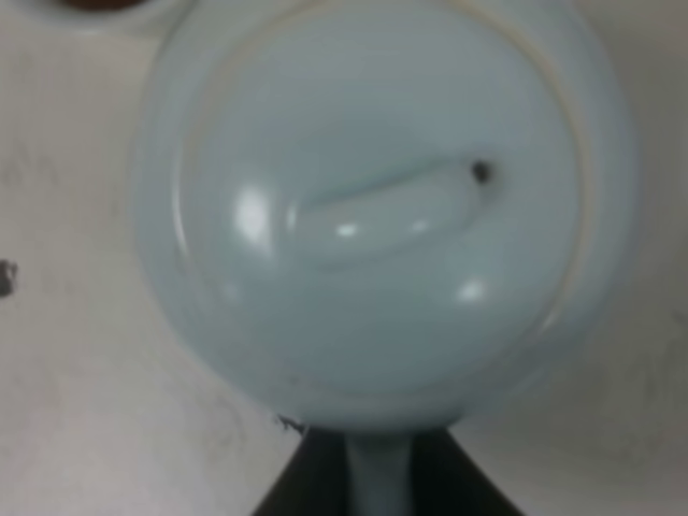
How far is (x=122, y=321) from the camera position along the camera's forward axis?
0.16 metres

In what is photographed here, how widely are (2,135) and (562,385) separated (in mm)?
151

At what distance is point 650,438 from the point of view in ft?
0.51

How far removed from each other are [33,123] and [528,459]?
0.481 ft

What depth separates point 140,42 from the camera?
6.20 inches

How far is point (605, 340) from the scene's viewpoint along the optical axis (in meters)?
0.16

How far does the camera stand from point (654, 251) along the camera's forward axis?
154 mm

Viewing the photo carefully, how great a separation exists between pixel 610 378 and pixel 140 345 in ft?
0.37

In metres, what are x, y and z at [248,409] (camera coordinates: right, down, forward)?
(-0.024, 0.036, 0.160)

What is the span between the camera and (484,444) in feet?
0.52

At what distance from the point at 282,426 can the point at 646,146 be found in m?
0.11

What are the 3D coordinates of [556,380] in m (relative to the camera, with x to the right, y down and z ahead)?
(0.050, 0.029, 0.157)

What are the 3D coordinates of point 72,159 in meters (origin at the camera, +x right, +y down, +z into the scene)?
(-0.068, -0.025, 0.164)

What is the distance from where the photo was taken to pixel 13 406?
0.539 ft

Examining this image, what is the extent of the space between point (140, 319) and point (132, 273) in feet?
0.04

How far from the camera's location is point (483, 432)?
158mm

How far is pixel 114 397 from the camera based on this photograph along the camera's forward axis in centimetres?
16.1

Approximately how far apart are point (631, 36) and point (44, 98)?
0.14 m
